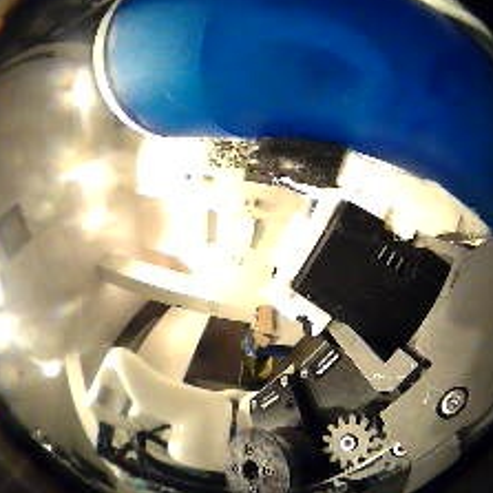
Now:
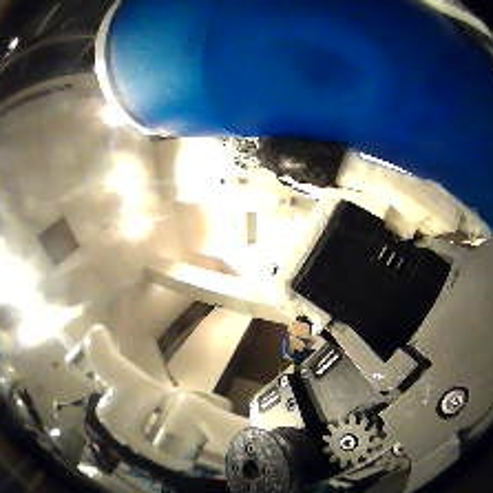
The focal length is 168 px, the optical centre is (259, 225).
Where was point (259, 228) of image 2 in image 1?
[220, 227]
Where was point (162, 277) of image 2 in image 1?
[116, 275]
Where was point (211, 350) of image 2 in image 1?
[171, 350]
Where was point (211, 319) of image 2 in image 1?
[169, 319]
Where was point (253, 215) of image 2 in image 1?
[213, 213]
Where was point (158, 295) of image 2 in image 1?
[110, 294]
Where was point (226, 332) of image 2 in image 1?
[184, 332]
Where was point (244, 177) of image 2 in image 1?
[209, 175]
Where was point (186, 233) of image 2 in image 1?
[142, 228]
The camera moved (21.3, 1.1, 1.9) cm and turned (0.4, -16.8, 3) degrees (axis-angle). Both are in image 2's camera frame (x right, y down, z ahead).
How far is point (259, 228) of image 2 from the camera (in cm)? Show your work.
Match in image 1: (220, 227)
Lens distortion: small
Without the rotation = (220, 227) rotated by (-0.4, 16.8, -3) degrees = (270, 229)
Disparity in x = 270 - 259 = 11 px
Pixels from centre = 270 - 259 = 11 px
Depth = (focal length · move right - pixels from centre · move ahead) / disparity = (168 · 21.3 - 11 · 1.9) / 11 = (3578.4 - 20.9) / 11 = 3557.5 / 11 = 323.4 cm
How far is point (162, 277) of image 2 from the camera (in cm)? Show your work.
Match in image 1: (116, 275)
Lens distortion: too large to triangulate
Depth ≈ 306.2 cm
